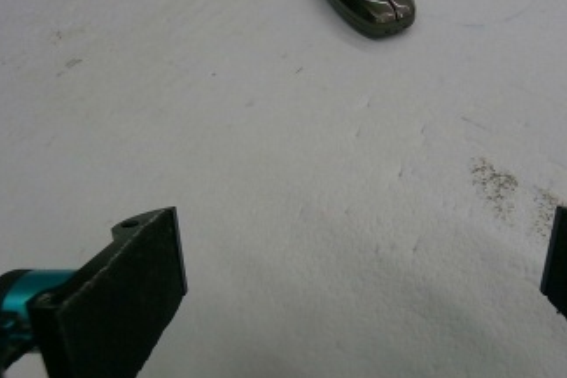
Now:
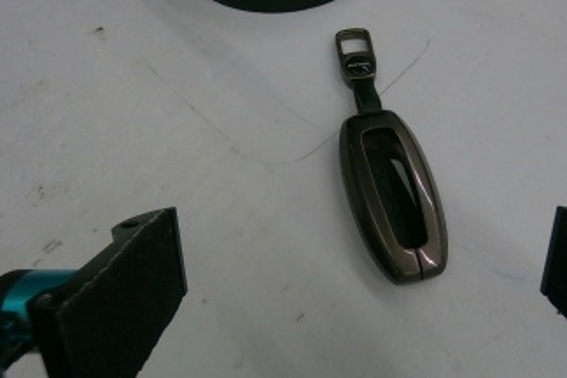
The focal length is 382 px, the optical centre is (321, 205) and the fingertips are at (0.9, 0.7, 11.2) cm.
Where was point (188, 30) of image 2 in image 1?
out of view
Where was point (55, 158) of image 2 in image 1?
[70, 16]
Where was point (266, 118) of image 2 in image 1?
out of view
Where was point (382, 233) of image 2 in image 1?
out of view
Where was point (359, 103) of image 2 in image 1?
out of view
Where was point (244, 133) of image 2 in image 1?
out of view
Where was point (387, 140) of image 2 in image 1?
out of view
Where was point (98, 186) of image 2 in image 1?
[111, 25]
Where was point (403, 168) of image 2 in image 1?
out of view
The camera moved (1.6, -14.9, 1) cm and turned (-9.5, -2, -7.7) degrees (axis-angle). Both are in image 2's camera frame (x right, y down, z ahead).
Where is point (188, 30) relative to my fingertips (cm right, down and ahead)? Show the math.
In image 1: out of view, so can't triangulate
Depth by eye ≈ 24.1 cm
Right of the camera ≈ -8.5 cm
Down from the camera ≈ -11.2 cm
From the fingertips = (right, down, depth) - fingertips = (-8.5, -11.2, 24.1) - (0.9, 0.7, 11.2) = (-9.4, -11.9, 12.9) cm
Would closing now pinch that exact spot? no
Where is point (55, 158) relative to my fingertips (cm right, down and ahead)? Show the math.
In image 1: (70, 16)
Lens distortion: small
Corrected for the turn = (70, 16) rotated by (9.5, 2, 7.7) degrees = (96, -101)
Disparity in y = -101 - 158 = -259 px
Pixels from centre = -101 - 205 = -306 px
Depth = (focal length × move down - pixels from centre × move ahead) / disparity = (382 × (-14.9) - (-306) × 1) / (-259) = (-5691.8 - (-306)) / (-259) = -5385.8 / (-259) = 20.8 cm
Right of the camera ≈ -14.7 cm
Down from the camera ≈ -2.6 cm
From the fingertips = (right, down, depth) - fingertips = (-14.7, -2.6, 20.8) - (0.9, 0.7, 11.2) = (-15.6, -3.3, 9.6) cm
Would closing now pinch that exact spot? no
